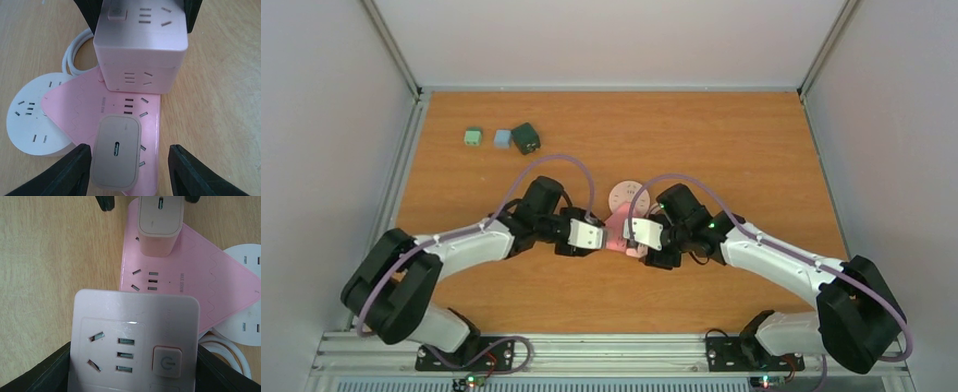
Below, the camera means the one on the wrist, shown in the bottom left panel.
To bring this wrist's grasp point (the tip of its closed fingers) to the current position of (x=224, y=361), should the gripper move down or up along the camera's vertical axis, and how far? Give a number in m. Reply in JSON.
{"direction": "down", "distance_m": 0.045}

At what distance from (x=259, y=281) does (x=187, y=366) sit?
0.353 feet

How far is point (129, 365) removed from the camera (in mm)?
71

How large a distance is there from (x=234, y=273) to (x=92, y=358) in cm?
12.4

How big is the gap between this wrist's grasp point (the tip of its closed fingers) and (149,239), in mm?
68

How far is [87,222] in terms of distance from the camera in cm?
16.7

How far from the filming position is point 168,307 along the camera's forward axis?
0.232 ft

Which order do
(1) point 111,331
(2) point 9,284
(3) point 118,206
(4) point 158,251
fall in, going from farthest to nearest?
(3) point 118,206, (2) point 9,284, (4) point 158,251, (1) point 111,331

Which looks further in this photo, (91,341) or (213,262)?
(213,262)

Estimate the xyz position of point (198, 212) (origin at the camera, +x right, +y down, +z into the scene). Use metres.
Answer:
(0.086, -0.100, 0.198)

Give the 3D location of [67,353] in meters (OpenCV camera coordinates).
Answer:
(-0.029, 0.028, 0.075)

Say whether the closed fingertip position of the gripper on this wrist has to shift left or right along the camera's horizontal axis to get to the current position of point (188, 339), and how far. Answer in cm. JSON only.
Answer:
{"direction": "right", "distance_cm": 2.5}

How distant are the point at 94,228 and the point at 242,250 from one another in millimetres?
151

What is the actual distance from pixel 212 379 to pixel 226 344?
0.146 metres

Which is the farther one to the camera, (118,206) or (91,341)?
(118,206)

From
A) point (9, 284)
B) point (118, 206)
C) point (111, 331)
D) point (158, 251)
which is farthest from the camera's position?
point (118, 206)

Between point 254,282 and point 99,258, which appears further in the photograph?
point 99,258

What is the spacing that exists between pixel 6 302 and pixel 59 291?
0.046m

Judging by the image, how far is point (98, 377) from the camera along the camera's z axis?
7.3 cm

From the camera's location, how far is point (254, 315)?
15.0cm

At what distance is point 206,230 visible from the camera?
198mm

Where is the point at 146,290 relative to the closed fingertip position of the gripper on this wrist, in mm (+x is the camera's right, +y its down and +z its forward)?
(13, -36, 37)

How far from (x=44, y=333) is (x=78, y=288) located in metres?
0.052

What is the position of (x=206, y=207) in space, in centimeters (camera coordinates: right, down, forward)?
(9.7, -10.8, 20.1)

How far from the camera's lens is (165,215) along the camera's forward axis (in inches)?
3.74

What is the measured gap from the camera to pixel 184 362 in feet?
0.225

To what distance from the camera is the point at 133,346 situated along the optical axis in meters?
0.071
